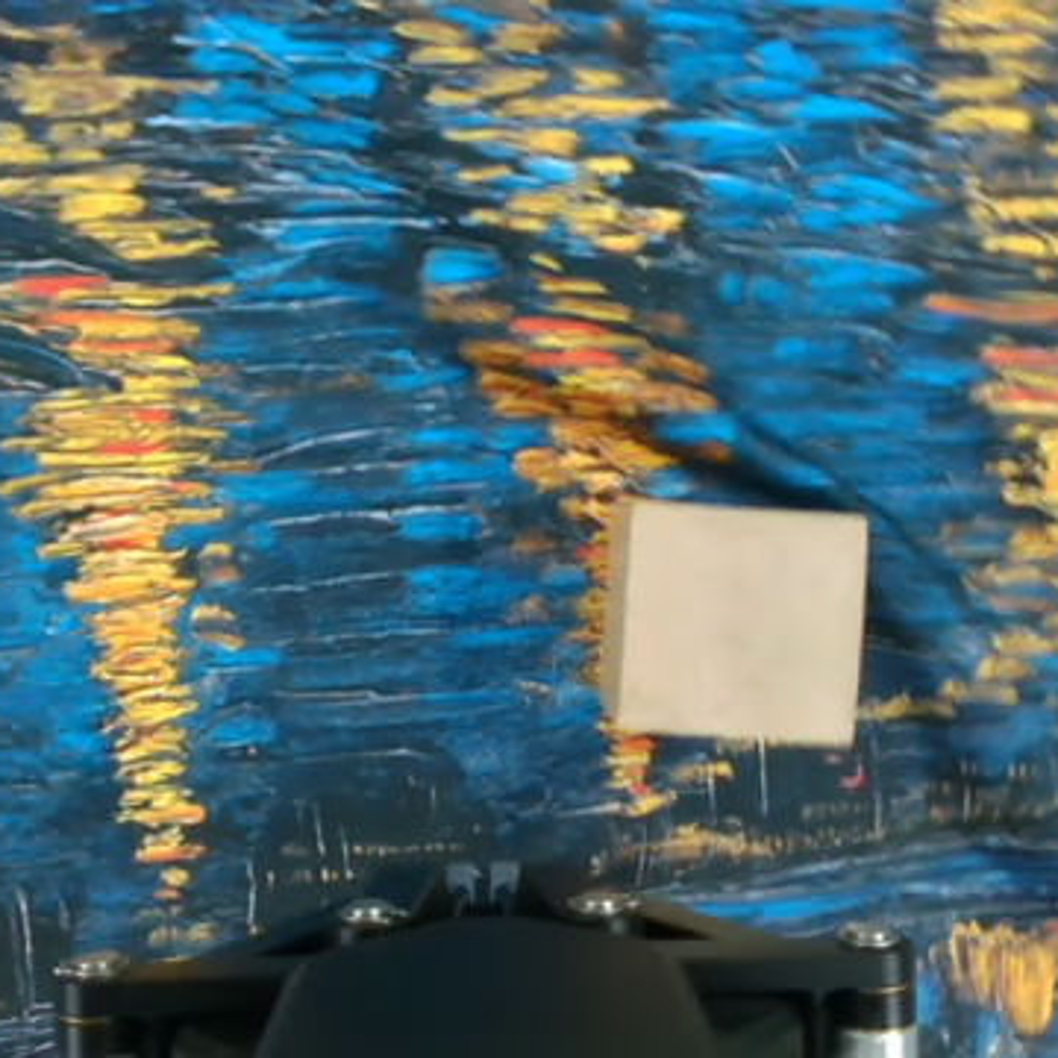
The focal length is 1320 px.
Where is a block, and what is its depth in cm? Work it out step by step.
Pixel: (733, 577)
Opposite edges: (725, 735), (743, 509)
Span in the image = √((743 − 725)² + (735 − 509)²) = 227 px
Physical span ≈ 5.7 cm
Distance = focal length × physical span / span in the image = 1320 × 5.7 / 227 = 33.1 cm
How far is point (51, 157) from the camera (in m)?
0.39
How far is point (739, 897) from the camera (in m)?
0.40
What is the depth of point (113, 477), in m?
0.39
